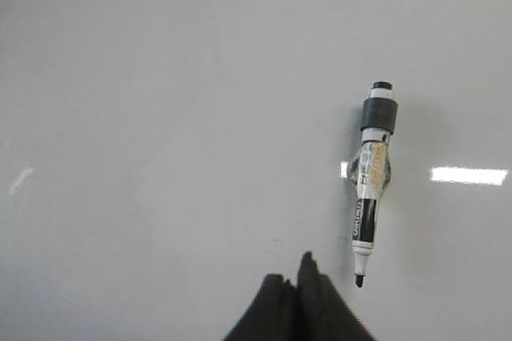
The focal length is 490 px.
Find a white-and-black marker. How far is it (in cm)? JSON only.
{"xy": [370, 163], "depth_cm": 33.0}
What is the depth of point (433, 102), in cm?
35.8
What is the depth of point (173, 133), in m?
0.362
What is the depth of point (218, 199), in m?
0.357
